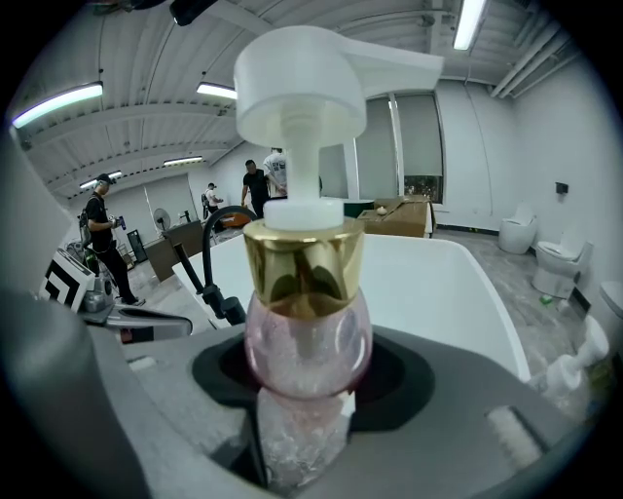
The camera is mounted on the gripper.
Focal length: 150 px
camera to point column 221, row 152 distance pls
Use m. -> 4.31 m
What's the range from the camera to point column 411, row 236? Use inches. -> 54 in
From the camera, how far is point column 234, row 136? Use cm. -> 360 cm
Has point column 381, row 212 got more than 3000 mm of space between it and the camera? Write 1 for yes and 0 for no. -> 0
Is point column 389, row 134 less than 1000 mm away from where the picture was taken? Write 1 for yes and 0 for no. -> 0
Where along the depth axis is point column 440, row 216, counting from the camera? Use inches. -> 89 in
